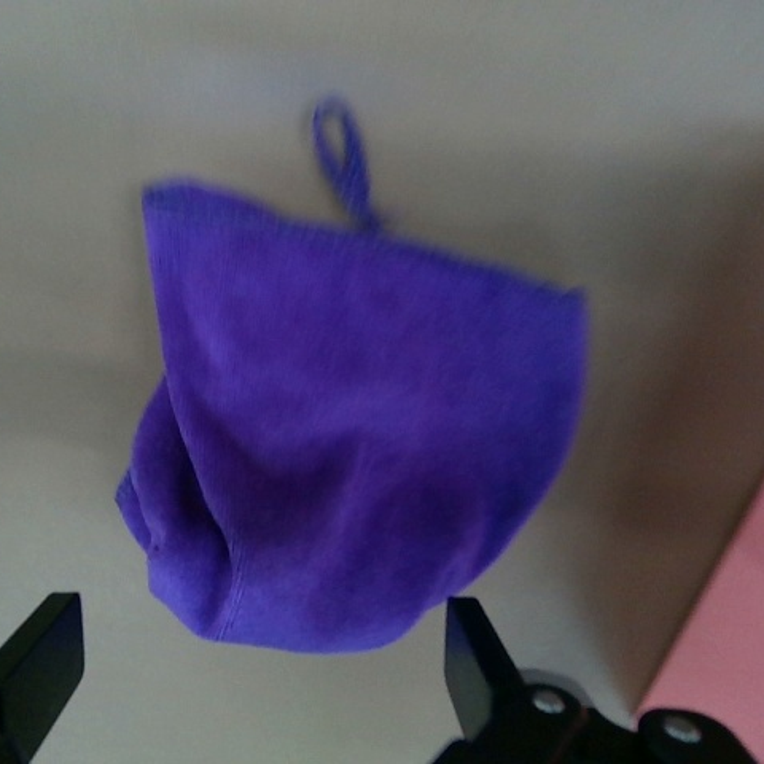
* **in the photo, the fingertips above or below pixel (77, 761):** above
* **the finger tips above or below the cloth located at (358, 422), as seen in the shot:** below
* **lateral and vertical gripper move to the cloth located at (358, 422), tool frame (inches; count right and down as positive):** 1.1, -1.6
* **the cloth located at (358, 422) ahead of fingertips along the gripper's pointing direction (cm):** 5.2
